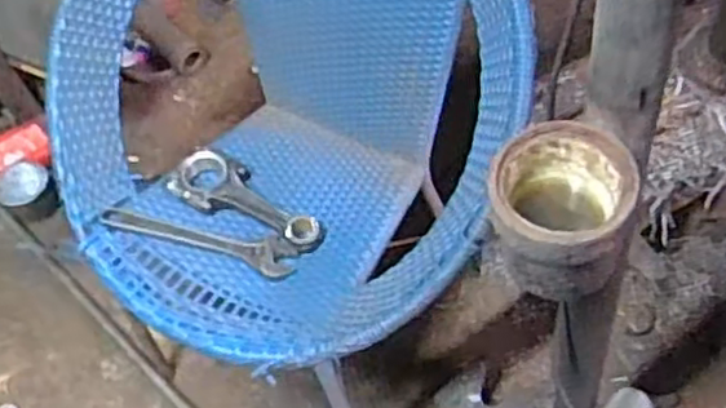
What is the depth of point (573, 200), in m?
0.639
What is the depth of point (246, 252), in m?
1.256
